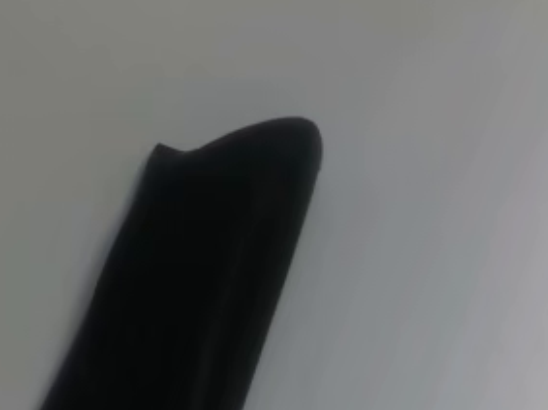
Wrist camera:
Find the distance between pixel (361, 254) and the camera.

approx. 0.452 m

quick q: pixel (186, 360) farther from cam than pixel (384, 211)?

no

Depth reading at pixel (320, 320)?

approx. 0.432 m

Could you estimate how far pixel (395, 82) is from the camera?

approx. 0.513 m

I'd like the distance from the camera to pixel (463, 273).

approx. 0.449 m

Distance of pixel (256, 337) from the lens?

approx. 0.404 m

